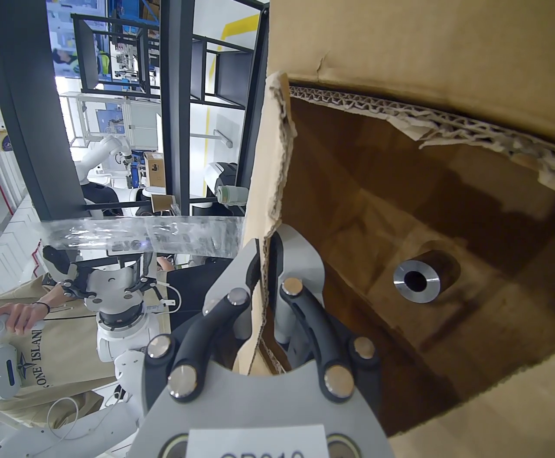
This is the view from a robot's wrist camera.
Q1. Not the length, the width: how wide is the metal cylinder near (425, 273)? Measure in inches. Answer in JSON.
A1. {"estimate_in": 1.3}

